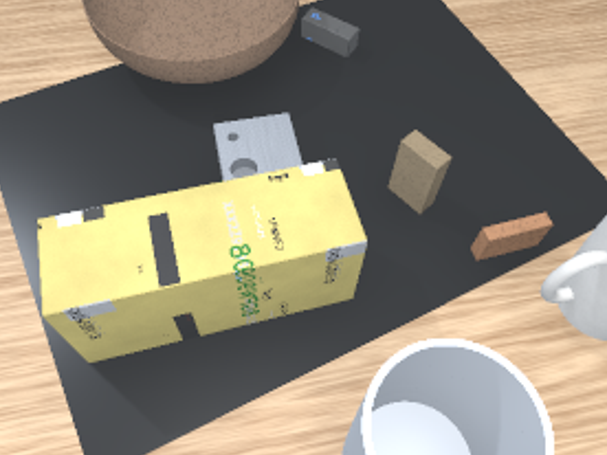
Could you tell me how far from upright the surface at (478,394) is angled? 0 deg
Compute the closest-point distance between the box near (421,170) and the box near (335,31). 14.2 cm
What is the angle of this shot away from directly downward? 30 deg
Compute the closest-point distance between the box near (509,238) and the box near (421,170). 4.7 cm
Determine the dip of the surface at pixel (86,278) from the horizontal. 0 deg
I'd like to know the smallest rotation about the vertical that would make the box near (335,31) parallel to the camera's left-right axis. 32 deg
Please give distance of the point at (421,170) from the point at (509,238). 8.1 cm
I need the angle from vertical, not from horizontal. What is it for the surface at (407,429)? 90 deg
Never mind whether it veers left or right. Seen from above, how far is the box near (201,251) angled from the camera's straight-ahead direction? 72 deg
